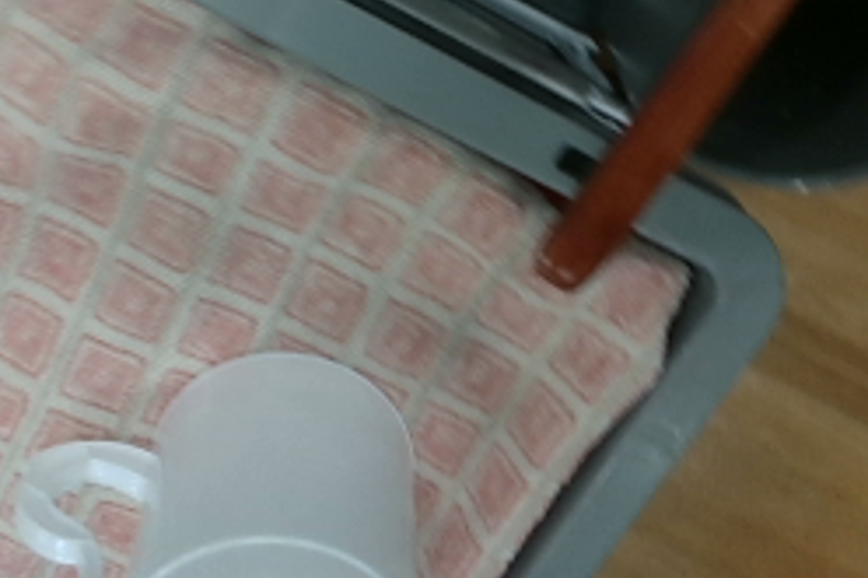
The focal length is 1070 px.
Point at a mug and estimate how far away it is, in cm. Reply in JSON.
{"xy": [271, 492], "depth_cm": 23.3}
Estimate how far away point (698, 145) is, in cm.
20.7
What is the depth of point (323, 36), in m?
0.23
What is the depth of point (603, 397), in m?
0.27
